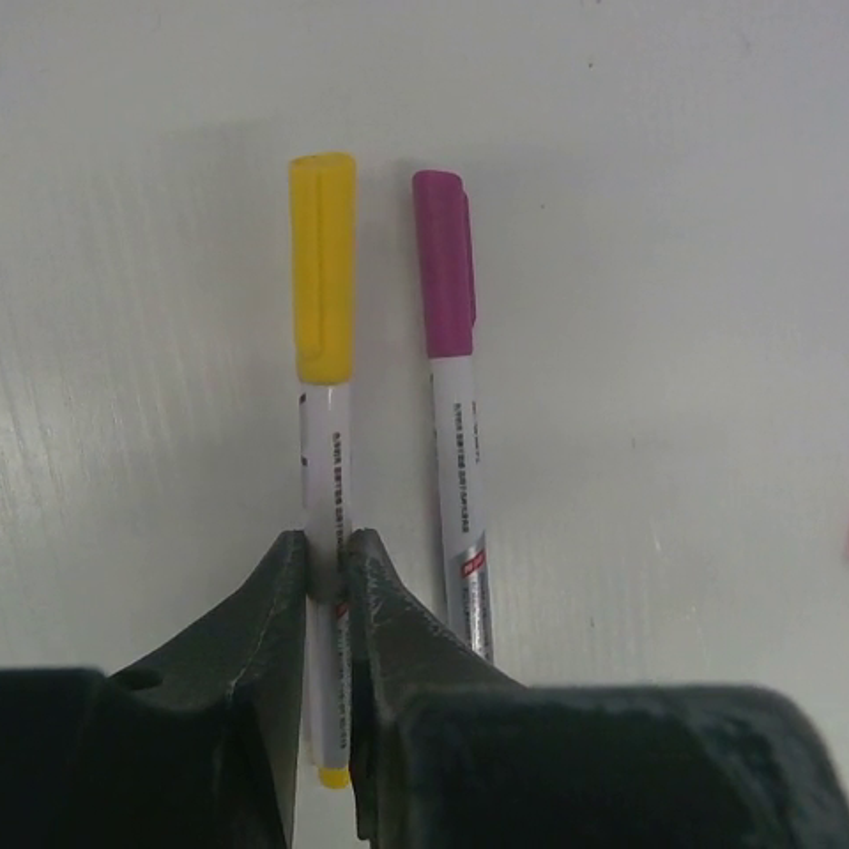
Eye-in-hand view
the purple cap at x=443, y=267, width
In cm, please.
1.2cm
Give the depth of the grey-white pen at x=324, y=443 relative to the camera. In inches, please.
5.2in
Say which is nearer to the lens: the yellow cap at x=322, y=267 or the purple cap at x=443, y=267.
the yellow cap
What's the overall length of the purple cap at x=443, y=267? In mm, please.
41mm
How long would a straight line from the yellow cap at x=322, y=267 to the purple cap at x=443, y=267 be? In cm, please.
4.7cm
